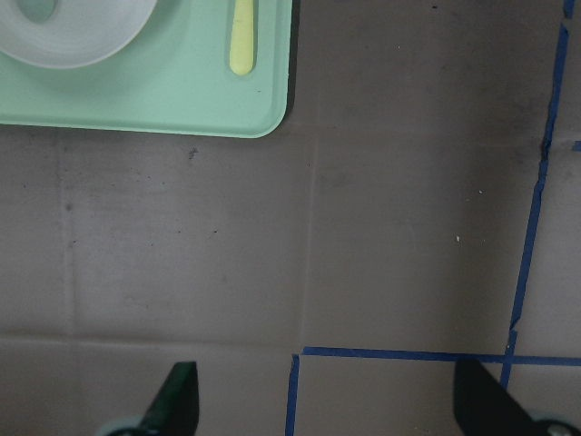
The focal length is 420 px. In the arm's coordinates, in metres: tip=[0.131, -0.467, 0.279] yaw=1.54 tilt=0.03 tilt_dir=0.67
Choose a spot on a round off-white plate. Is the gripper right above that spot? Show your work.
Round off-white plate: at (83, 32)
Where the gripper would land: (300, 242)
Error right in the picture ≈ -0.193 m
Error up in the picture ≈ 0.204 m
Picture right, in the arm's axes = (cos(yaw), sin(yaw)) = (cos(1.54), sin(1.54)) = (0.031, 1.000)
Picture up, in the arm's axes = (-sin(yaw), cos(yaw)) = (-1.000, 0.031)
Move = error right × picture right + error up × picture up = -0.193 × (0.031, 1.000) + 0.204 × (-1.000, 0.031) = (-0.210, -0.187) m
New position = tip + move = (0.131, -0.467) + (-0.210, -0.187) = (-0.079, -0.654) m
Distance to move = √((-0.210)² + (-0.187)²) = 0.281 m
Lined up (within 0.02 m)? 0.281 ≥ 0.02, so no
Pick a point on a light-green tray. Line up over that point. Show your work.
Light-green tray: at (170, 82)
Where the gripper would land: (300, 242)
Error right in the picture ≈ -0.119 m
Error up in the picture ≈ 0.158 m
Picture right, in the arm's axes = (cos(yaw), sin(yaw)) = (cos(1.54), sin(1.54)) = (0.031, 1.000)
Picture up, in the arm's axes = (-sin(yaw), cos(yaw)) = (-1.000, 0.031)
Move = error right × picture right + error up × picture up = -0.119 × (0.031, 1.000) + 0.158 × (-1.000, 0.031) = (-0.162, -0.114) m
New position = tip + move = (0.131, -0.467) + (-0.162, -0.114) = (-0.031, -0.581) m
Distance to move = √((-0.162)² + (-0.114)²) = 0.198 m
Lined up before moving (within 0.02 m)? 0.198 ≥ 0.02, so no
